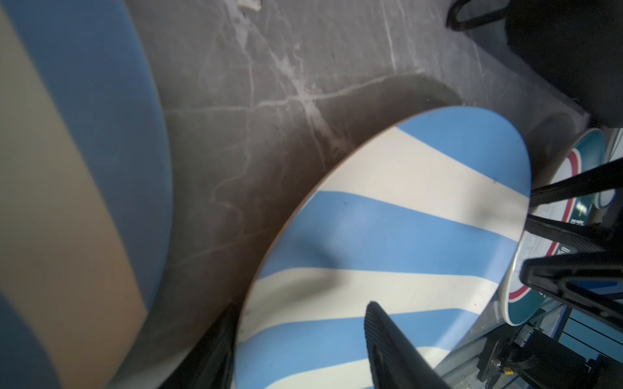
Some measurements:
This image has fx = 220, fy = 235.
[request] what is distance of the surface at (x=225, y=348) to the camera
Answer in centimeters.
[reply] 7.5 cm
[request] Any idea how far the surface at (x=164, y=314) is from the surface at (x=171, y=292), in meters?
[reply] 0.009 m
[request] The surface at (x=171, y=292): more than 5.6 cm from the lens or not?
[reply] yes
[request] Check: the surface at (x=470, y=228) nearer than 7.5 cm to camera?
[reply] no
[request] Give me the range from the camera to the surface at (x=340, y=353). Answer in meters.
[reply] 0.118 m
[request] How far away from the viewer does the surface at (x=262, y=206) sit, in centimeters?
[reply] 9.1 cm
